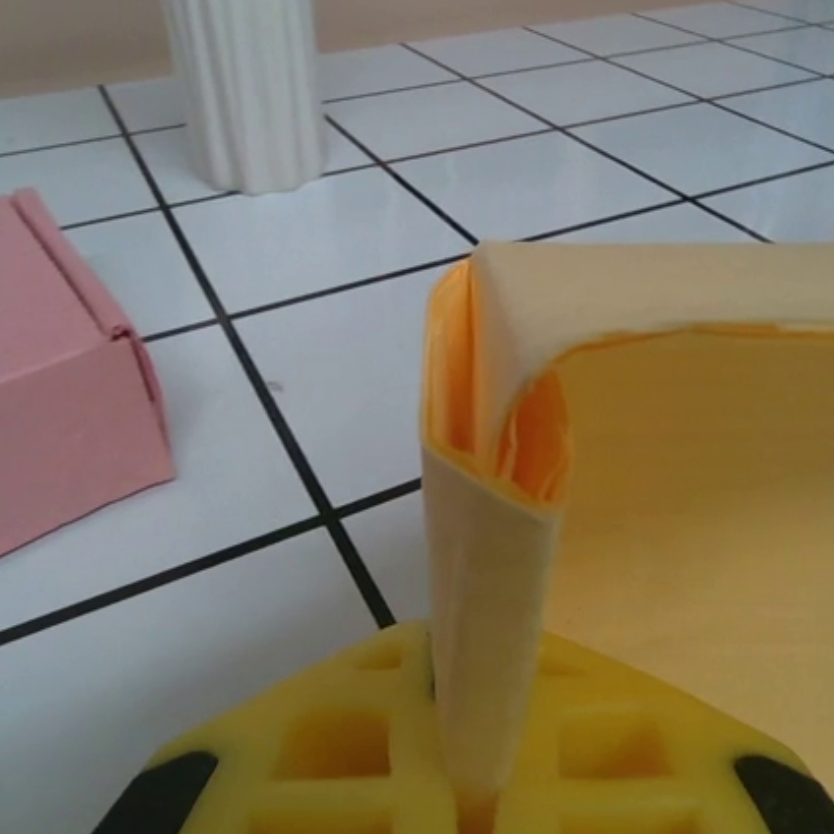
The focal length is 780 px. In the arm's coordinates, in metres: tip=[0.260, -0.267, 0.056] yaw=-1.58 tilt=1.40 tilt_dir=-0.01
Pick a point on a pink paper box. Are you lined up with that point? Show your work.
Pink paper box: at (2, 400)
Going straight down, the gripper lands: below the image
Offset right in the image ≈ -0.099 m
Offset up in the image ≈ 0.073 m
Image right, in the arm's axes = (cos(yaw), sin(yaw)) = (cos(-1.58), sin(-1.58)) = (-0.009, -1.000)
Image up, in the arm's axes = (-sin(yaw), cos(yaw)) = (1.000, -0.009)
Move = offset right × image right + offset up × image up = -0.099 × (-0.009, -1.000) + 0.073 × (1.000, -0.009) = (0.074, 0.098) m
Goal = tip + move = (0.260, -0.267) + (0.074, 0.098) = (0.334, -0.169) m
Distance to move = √(0.074² + 0.098²) = 0.123 m
Lined up (within 0.02 m)? 0.123 ≥ 0.02, so no
